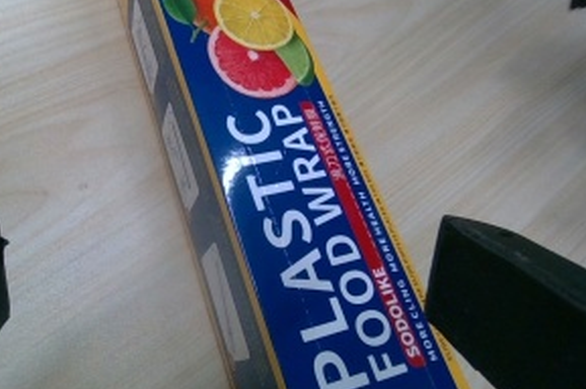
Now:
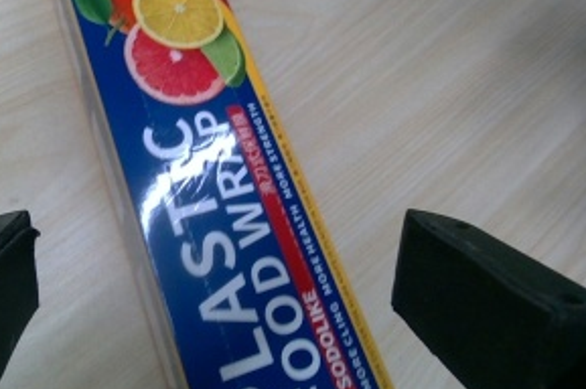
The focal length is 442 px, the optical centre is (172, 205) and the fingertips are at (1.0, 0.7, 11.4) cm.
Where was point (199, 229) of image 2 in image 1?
[279, 207]
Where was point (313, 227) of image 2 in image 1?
[379, 212]
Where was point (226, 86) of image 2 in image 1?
[298, 84]
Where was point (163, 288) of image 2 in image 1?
[247, 257]
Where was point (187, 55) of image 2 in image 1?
[263, 55]
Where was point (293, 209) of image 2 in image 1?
[360, 195]
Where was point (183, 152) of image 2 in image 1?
[263, 139]
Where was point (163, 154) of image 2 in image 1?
[245, 140]
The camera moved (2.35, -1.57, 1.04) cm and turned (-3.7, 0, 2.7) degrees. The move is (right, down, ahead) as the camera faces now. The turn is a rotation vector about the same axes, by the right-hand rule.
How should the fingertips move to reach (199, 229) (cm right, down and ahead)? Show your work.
Match in image 1: (279, 207)
Lens distortion: small
With the camera's turn undone = (279, 207) rotated by (3.7, 0, -2.7) degrees = (279, 173)
Shift in x = 279 - 199 = 80 px
Pixels from centre = 279 - 172 = 107 px
Depth = (focal length * move right - pixels from centre * move ahead) / shift = (442 * 2.35 - 107 * 1.04) / 80 = (1038.7 - 111.28) / 80 = 927.42 / 80 = 11.6 cm
Right of the camera = (x - centre x) * depth / focal length = (199 - 172) * 11.6 / 442 = 0.7 cm
Down from the camera = (y - centre y) * depth / focal length = (229 - 205) * 11.6 / 442 = 0.6 cm
Offset = (right, down, depth) - fingertips = (0.7, 0.6, 11.6) - (1.0, 0.7, 11.4) = (-0.3, -0.1, 0.2) cm
If I closed now, would that point be between the fingertips? yes
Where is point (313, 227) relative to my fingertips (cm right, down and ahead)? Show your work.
Match in image 1: (379, 212)
Lens distortion: small
With the camera's turn undone = (379, 212) rotated by (3.7, 0, -2.7) degrees = (379, 174)
Shift in x = 379 - 313 = 66 px
Pixels from centre = 379 - 172 = 207 px
Depth = (focal length * move right - pixels from centre * move ahead) / shift = (442 * 2.35 - 207 * 1.04) / 66 = (1038.7 - 215.28) / 66 = 823.42 / 66 = 12.5 cm
Right of the camera = (x - centre x) * depth / focal length = (313 - 172) * 12.5 / 442 = 4.0 cm
Down from the camera = (y - centre y) * depth / focal length = (227 - 205) * 12.5 / 442 = 0.6 cm
Offset = (right, down, depth) - fingertips = (4.0, 0.6, 12.5) - (1.0, 0.7, 11.4) = (3.0, -0.1, 1.1) cm
If I closed now, would that point be between the fingertips? maybe
